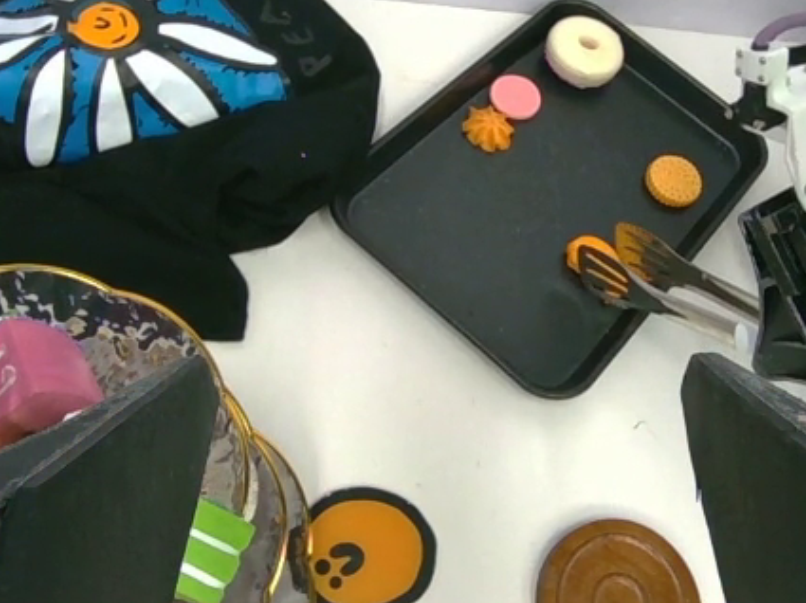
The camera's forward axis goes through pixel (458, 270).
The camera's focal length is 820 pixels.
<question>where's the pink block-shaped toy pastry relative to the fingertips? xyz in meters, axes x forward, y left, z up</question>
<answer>(0.104, 0.133, -0.016)</answer>
